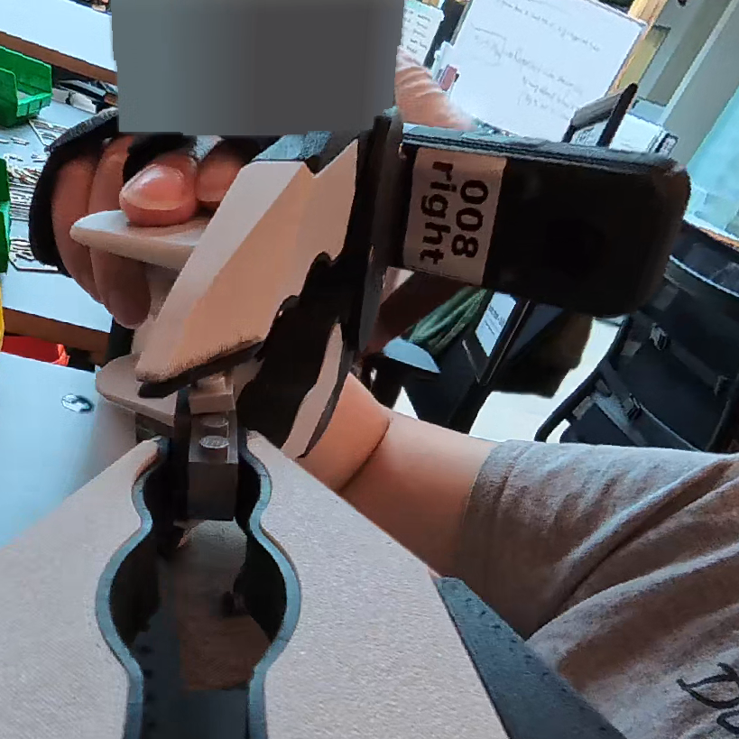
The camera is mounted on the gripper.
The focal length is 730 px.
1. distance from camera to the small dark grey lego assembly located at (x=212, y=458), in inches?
About 4.7 inches.
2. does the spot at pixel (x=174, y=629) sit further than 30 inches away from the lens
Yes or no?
no
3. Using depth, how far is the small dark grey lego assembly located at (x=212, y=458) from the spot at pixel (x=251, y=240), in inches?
Somewhere around 1.9 inches.
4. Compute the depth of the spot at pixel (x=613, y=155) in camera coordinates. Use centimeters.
Roughly 24.2 centimeters from the viewpoint.
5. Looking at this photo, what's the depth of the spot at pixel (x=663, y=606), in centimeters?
Around 39.1 centimeters.
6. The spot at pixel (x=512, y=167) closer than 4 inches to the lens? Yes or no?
no
